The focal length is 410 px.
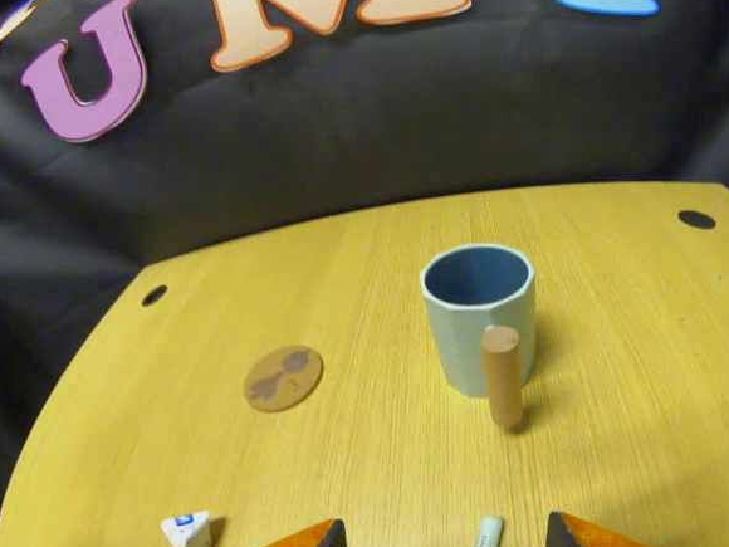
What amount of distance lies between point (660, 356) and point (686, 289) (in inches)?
4.50

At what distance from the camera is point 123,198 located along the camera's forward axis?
652 mm

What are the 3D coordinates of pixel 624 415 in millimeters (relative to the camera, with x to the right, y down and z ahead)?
(185, 109, 228)

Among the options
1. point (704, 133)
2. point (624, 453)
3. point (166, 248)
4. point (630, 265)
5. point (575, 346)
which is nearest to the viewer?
point (624, 453)

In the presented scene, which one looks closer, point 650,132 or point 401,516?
point 401,516

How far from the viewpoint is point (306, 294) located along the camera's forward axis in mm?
499

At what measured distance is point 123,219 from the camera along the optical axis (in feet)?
2.253

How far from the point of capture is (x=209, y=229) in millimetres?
723

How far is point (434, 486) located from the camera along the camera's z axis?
23.5 centimetres

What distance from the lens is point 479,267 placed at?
0.308m

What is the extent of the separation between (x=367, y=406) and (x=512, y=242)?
0.291m

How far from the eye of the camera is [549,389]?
27.2 centimetres

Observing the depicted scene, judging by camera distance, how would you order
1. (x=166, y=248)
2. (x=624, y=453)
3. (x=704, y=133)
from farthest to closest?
(x=166, y=248), (x=704, y=133), (x=624, y=453)

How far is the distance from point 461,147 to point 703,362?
483mm

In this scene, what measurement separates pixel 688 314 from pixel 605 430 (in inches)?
6.63

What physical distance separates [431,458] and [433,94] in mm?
544

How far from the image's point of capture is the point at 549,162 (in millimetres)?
580

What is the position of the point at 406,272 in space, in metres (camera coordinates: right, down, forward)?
(0.050, -0.002, 0.479)

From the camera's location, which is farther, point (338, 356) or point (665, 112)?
point (665, 112)

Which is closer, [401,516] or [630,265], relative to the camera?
[401,516]

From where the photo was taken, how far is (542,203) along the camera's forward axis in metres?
0.548

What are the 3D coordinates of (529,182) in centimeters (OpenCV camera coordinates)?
(25.9, -17.9, 60.9)

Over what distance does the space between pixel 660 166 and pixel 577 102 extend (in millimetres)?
199
